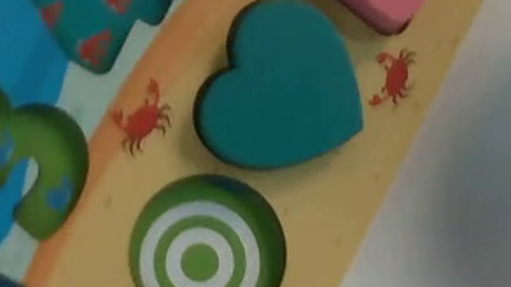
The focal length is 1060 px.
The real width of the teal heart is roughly 3 centimetres.
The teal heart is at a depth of 23 centimetres.
